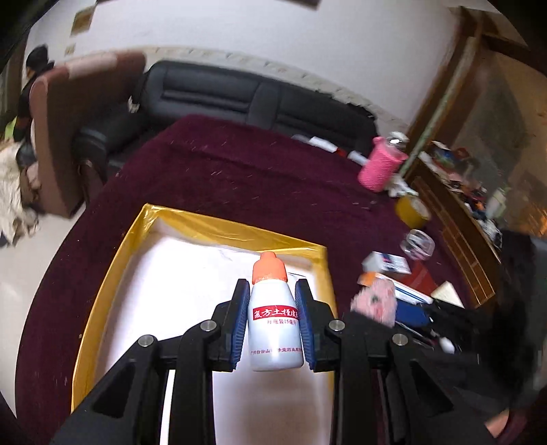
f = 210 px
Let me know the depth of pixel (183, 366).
Approximately 5.2cm.
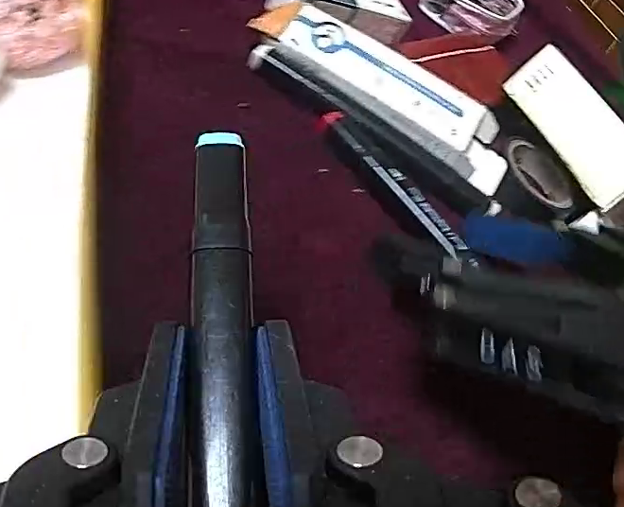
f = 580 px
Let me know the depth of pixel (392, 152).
Approximately 28.0cm.
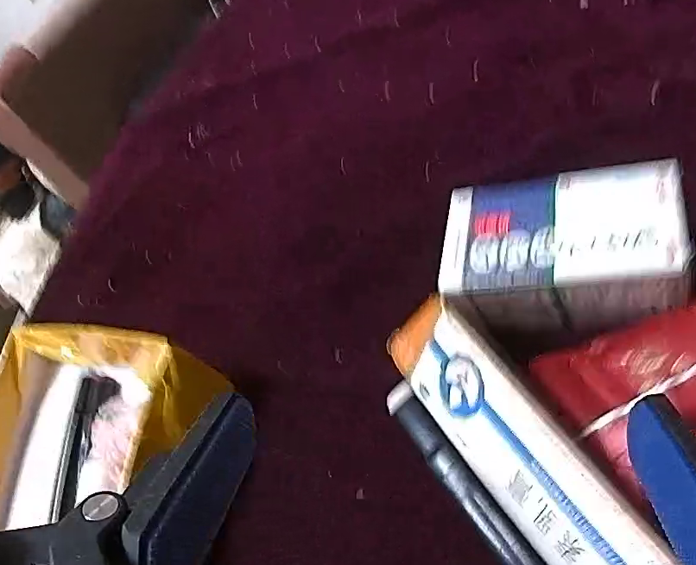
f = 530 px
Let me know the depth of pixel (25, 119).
Approximately 110.6cm.
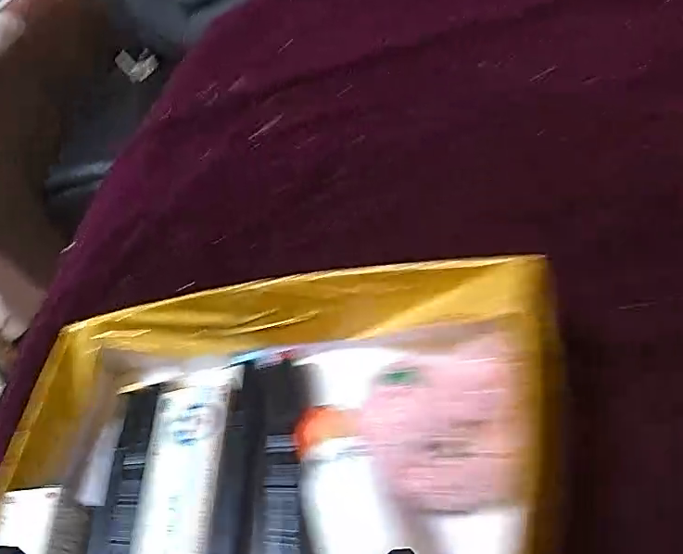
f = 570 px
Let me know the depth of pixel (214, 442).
Approximately 20.2cm.
